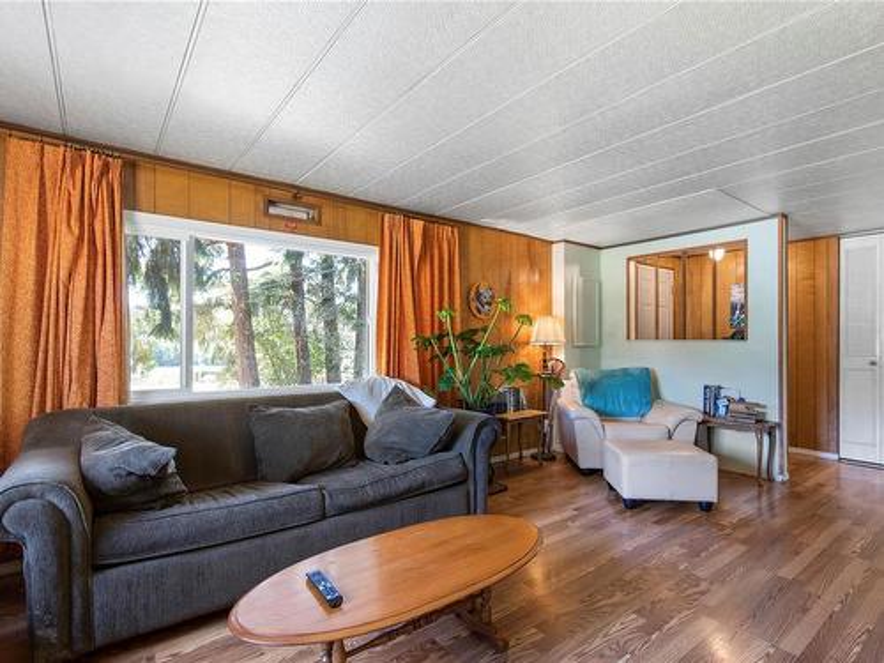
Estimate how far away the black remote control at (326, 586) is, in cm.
136.5
